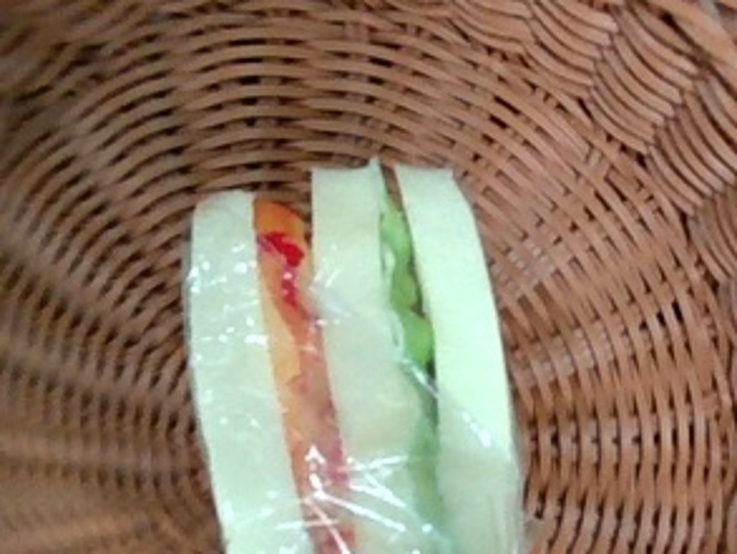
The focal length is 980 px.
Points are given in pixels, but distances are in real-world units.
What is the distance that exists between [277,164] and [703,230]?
0.103 m

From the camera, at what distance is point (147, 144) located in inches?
9.95

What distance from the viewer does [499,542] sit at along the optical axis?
5.50 inches

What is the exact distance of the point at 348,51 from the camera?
0.237 meters

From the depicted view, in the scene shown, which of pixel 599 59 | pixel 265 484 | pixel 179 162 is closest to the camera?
pixel 265 484

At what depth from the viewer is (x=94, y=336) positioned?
261 mm

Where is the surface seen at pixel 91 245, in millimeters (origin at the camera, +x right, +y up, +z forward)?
(-68, 7, 259)

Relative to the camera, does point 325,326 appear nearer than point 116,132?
Yes

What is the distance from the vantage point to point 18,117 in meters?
0.258

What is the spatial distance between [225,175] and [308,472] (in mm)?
120

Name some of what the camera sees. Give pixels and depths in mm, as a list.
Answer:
- round reddish-brown wicker basket (728,303): 226 mm
- sandwich (360,426): 144 mm

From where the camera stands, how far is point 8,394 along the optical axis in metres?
0.268

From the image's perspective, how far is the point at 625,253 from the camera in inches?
9.02

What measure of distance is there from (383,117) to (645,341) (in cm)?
8.3

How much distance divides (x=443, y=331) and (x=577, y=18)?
8.9 cm

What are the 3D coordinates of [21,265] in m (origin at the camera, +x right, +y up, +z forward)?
(-0.086, 0.002, 0.263)

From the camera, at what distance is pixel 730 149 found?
0.652 ft

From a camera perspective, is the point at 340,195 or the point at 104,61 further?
the point at 104,61
